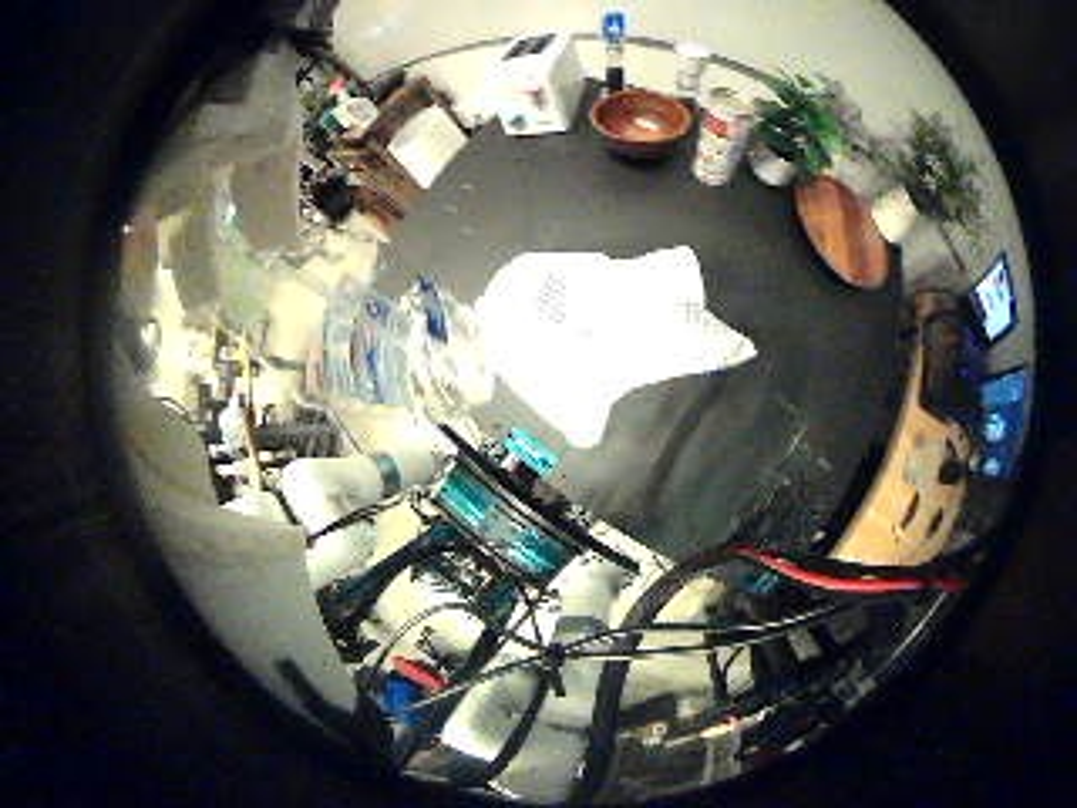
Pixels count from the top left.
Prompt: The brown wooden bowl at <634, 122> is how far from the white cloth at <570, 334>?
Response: 479 millimeters

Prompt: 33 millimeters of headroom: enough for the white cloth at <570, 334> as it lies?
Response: No

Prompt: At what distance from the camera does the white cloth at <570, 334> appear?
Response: 363 millimeters

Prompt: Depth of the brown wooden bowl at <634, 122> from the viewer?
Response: 420 millimeters

